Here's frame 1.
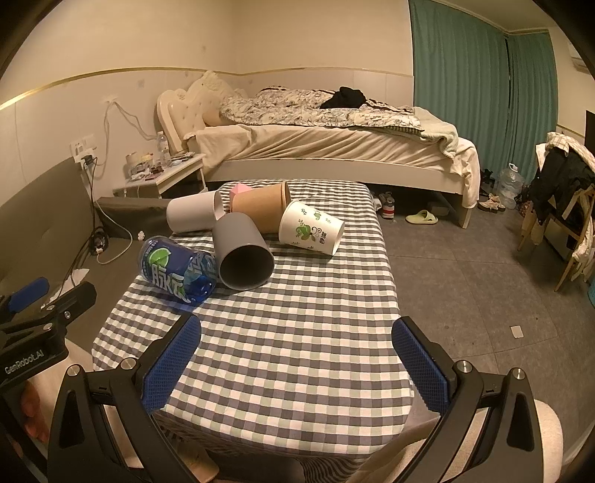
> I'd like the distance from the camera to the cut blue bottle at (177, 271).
23.9 cm
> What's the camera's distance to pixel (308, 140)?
123.3 cm
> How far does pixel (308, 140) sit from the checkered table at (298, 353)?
125.9 cm
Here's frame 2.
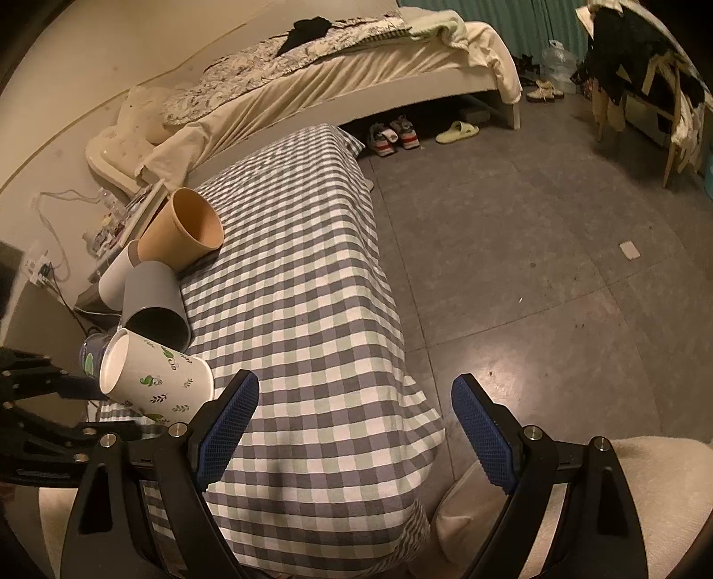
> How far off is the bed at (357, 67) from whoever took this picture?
84.8 cm
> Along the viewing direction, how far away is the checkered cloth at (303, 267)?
22.9 cm
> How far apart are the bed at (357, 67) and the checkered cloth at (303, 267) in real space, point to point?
113.3 cm
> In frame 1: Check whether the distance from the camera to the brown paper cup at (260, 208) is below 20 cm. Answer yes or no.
No
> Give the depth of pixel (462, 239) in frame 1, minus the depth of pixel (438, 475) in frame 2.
71.5 cm
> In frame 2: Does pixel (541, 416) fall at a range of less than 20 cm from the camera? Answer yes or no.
No
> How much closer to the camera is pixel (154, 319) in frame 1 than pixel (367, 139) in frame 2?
96.4 cm
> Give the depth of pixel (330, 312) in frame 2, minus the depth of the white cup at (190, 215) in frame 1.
-18.7 cm
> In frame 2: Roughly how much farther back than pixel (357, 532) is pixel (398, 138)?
106.4 cm
